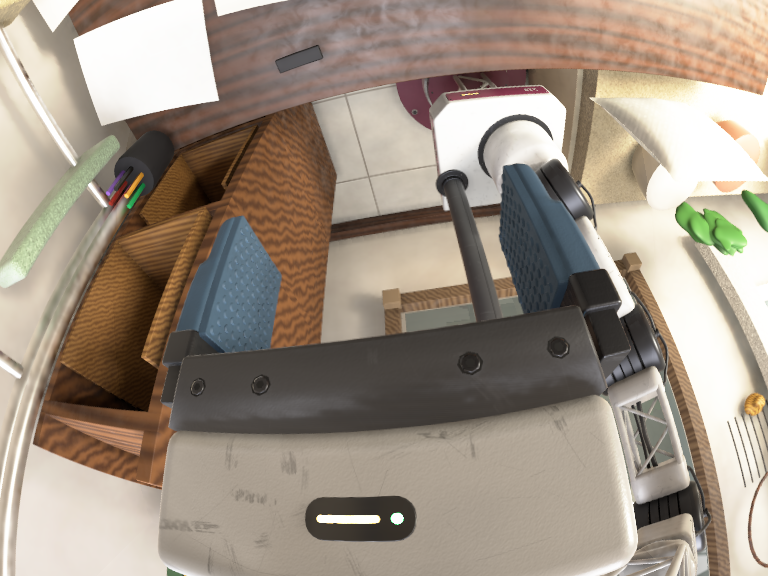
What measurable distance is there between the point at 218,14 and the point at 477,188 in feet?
2.505

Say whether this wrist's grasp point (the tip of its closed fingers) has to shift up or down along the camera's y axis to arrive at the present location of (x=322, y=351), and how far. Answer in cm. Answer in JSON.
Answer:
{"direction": "down", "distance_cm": 3.7}

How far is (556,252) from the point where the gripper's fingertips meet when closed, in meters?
0.069

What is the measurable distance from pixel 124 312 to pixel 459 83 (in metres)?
1.241

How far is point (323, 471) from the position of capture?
0.054 m

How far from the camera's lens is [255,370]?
2.77 inches

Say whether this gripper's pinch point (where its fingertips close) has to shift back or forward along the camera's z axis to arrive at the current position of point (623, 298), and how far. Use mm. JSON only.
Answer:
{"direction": "forward", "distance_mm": 371}

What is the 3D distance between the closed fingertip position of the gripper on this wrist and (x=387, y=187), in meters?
1.664

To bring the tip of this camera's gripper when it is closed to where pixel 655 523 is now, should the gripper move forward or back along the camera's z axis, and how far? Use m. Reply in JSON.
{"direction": "forward", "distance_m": 0.168}

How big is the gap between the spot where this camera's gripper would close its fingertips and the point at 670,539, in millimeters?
478

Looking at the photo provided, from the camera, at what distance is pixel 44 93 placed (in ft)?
1.491

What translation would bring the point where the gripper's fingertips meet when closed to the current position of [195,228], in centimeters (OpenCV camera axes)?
(-36.0, -9.0, 46.0)

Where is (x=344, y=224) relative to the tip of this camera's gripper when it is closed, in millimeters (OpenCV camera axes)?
(-216, -327, 1749)

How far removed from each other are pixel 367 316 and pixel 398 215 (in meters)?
0.610

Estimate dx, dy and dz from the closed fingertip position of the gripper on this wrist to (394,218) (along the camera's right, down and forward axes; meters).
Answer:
(0.059, -0.349, 1.696)

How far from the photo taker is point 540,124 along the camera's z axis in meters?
0.737

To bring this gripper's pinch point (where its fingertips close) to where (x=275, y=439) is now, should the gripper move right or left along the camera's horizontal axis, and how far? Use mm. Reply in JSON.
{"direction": "left", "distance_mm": 18}

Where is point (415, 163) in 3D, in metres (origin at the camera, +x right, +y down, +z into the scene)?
(0.154, -0.608, 1.607)

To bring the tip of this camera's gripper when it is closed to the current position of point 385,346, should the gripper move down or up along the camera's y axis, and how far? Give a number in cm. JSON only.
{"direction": "down", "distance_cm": 3.6}

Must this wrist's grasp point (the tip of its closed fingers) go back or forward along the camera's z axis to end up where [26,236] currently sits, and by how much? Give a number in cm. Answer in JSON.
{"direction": "forward", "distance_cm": 18.9}
